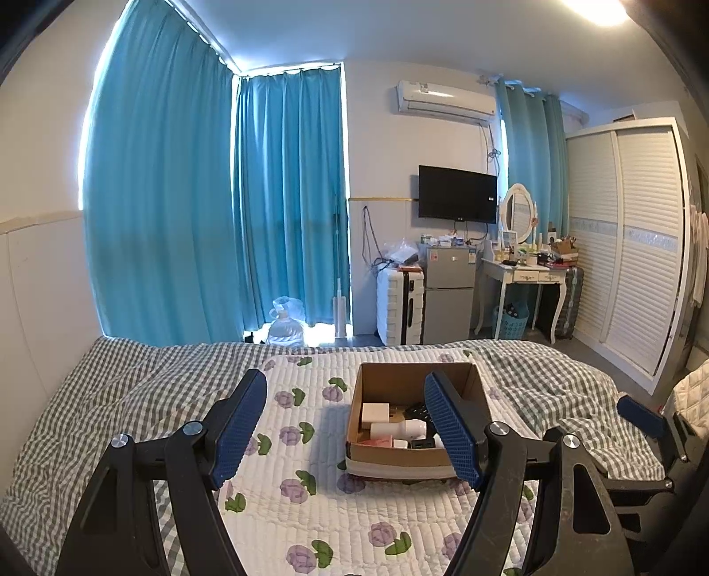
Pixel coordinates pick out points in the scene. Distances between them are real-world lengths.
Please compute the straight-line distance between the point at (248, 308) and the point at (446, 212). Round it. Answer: 190 cm
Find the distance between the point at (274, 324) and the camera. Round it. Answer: 172 cm
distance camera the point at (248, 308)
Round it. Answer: 234 cm
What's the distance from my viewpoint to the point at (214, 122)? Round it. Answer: 150 cm
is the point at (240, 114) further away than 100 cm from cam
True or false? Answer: true
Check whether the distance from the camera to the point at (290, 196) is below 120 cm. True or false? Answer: false
